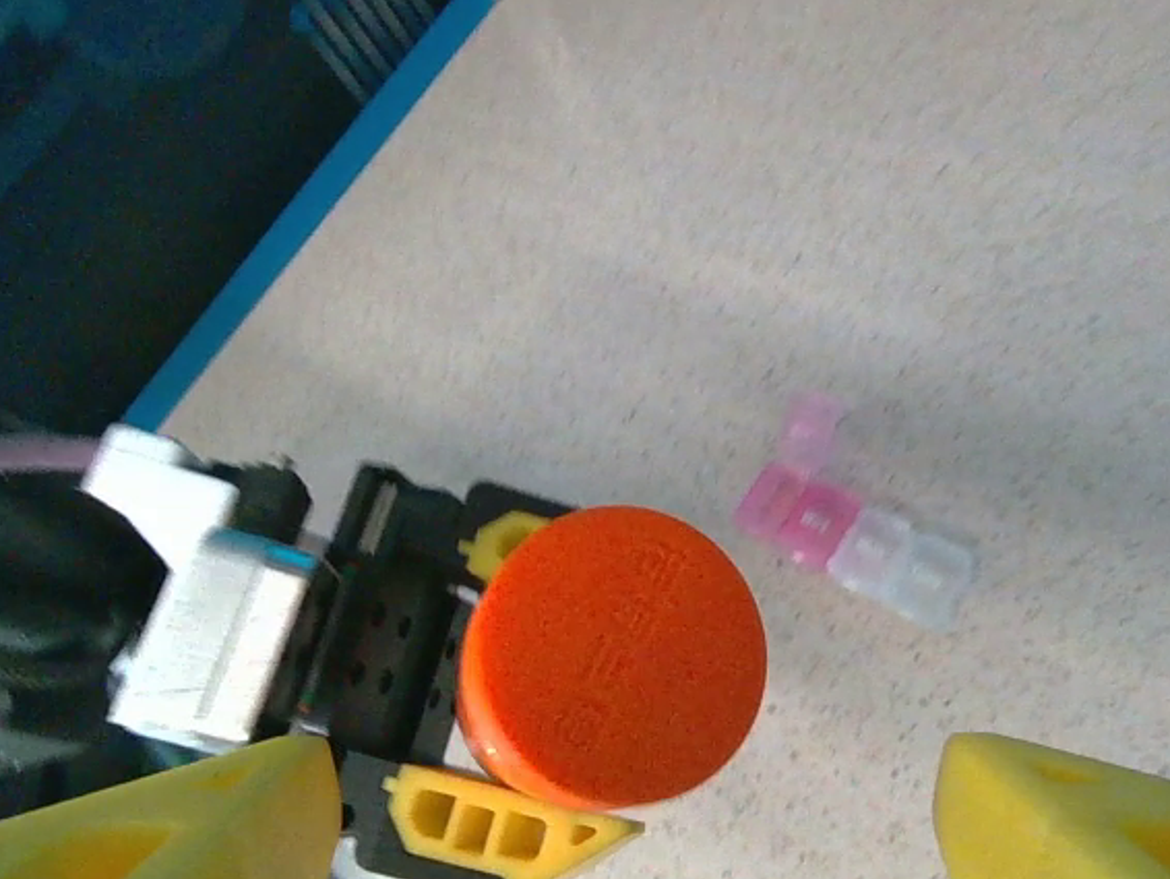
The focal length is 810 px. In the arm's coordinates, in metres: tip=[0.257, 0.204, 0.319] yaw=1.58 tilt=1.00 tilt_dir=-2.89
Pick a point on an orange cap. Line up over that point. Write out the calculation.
Orange cap: at (612, 664)
Going straight down, the gripper lands at: (888, 874)
Gap right in the picture ≈ -0.016 m
Gap up in the picture ≈ 0.022 m
Picture right, in the arm's axes = (cos(yaw), sin(yaw)) = (cos(1.58), sin(1.58)) = (-0.009, 1.000)
Picture up, in the arm's axes = (-sin(yaw), cos(yaw)) = (-1.000, -0.009)
Move = gap right × picture right + gap up × picture up = -0.016 × (-0.009, 1.000) + 0.022 × (-1.000, -0.009) = (-0.022, -0.016) m
Goal = tip + move = (0.257, 0.204) + (-0.022, -0.016) = (0.235, 0.188) m
Distance to move = √((-0.022)² + (-0.016)²) = 0.027 m
Already lined up (within 0.02 m)? 0.027 ≥ 0.02, so no
